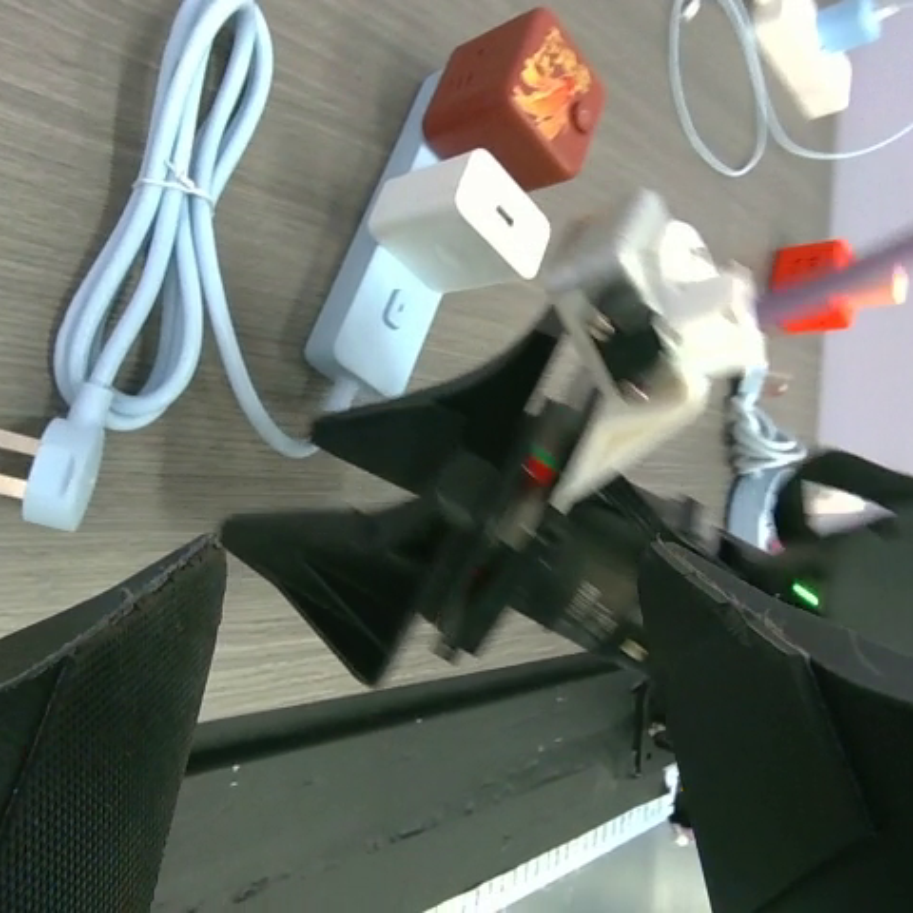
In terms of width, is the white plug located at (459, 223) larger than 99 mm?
Nope
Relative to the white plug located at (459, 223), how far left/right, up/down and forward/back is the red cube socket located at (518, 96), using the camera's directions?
Right 24 mm, then up 56 mm, then forward 10 mm
